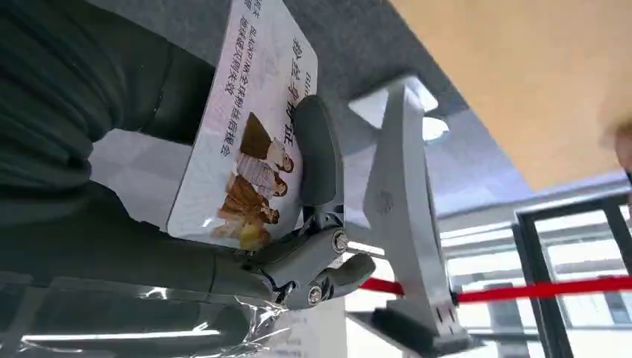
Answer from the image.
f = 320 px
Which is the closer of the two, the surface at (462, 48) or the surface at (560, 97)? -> the surface at (462, 48)
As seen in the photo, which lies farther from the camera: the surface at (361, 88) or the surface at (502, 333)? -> the surface at (502, 333)
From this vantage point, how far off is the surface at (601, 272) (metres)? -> 2.71 m
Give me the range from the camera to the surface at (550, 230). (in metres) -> 3.02 m
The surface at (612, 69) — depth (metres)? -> 0.25 m
